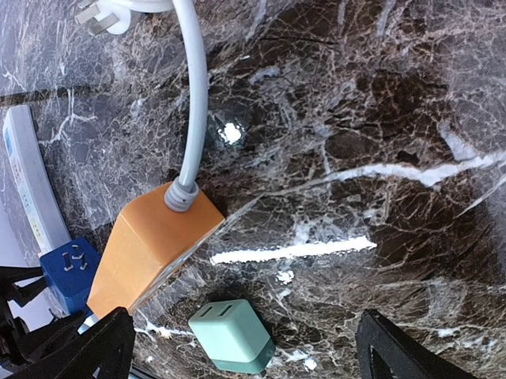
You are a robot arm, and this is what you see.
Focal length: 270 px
Measured from the camera, the white power strip at [48, 225] is 260 mm away.
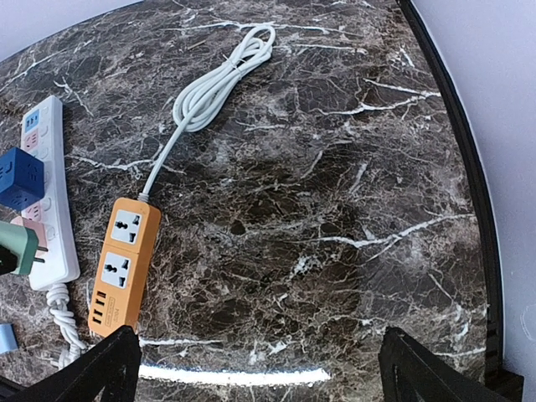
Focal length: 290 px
Measured from the camera, the green plug at [19, 239] is 187 mm away.
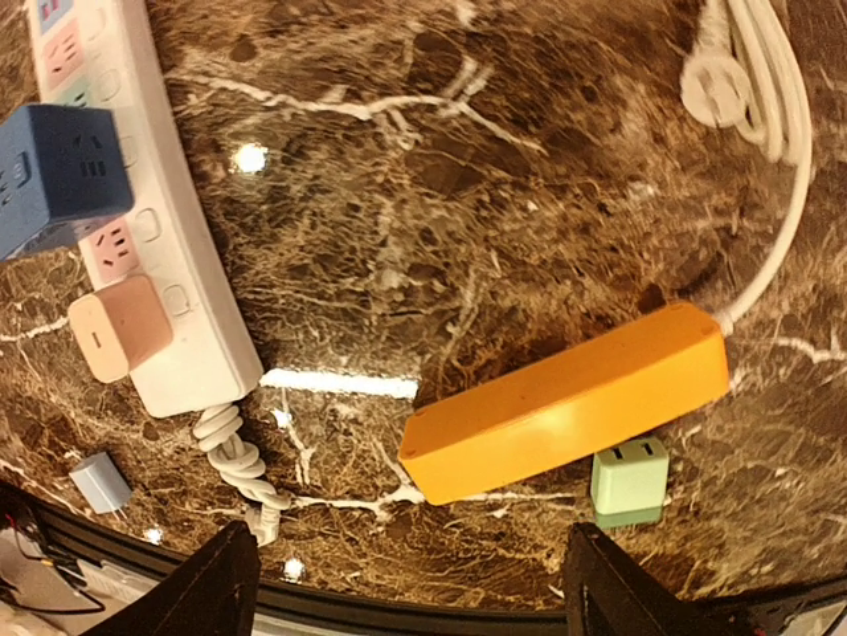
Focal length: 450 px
Measured from the camera, the plug at [119, 323] is 180 mm away.
